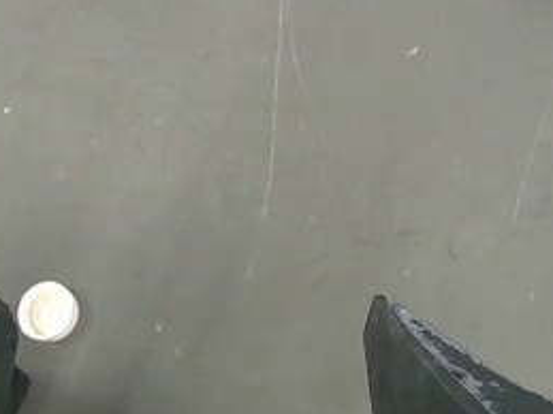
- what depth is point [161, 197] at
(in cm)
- Around 45.1 centimeters
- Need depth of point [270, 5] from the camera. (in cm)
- Around 48.1 centimeters
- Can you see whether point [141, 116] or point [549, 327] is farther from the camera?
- Point [141, 116]
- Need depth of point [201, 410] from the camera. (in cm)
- Around 40.7 centimeters
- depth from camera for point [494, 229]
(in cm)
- Around 41.2 centimeters
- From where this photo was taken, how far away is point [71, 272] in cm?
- Around 44.6 centimeters
